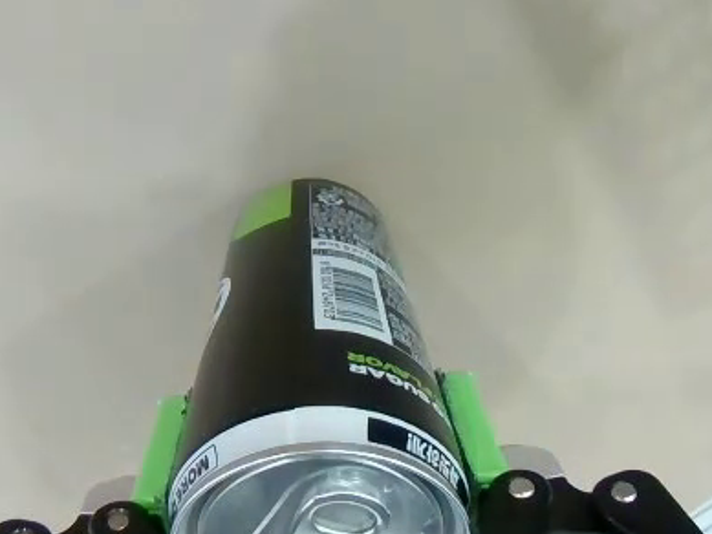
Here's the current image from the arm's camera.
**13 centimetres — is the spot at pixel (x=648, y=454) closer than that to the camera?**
Nope.

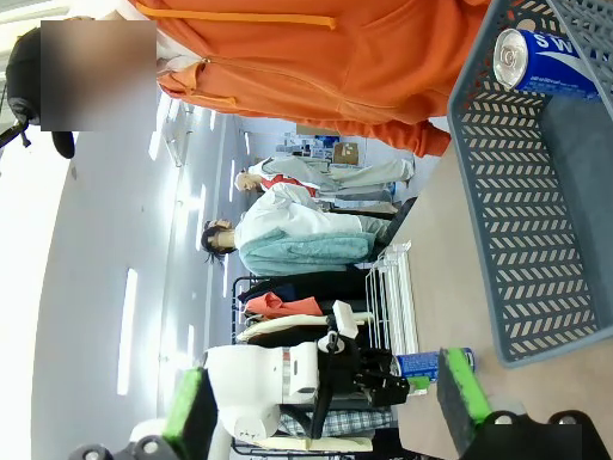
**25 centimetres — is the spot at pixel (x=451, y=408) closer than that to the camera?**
Yep.

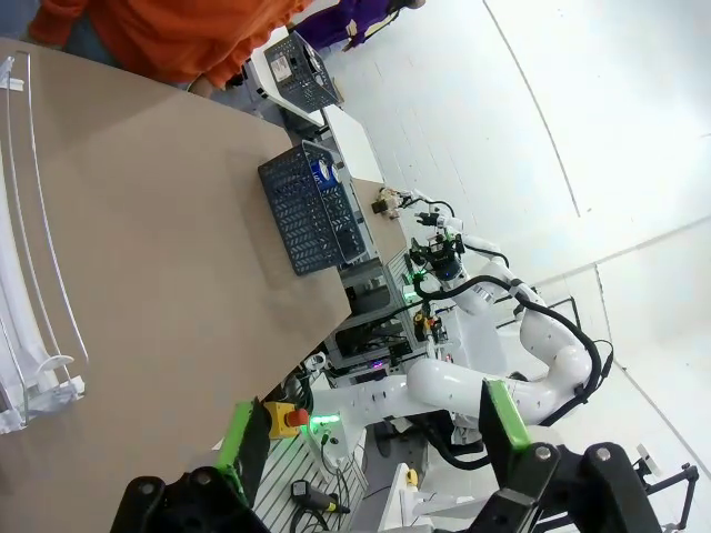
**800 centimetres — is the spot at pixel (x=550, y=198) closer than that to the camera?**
Yep.

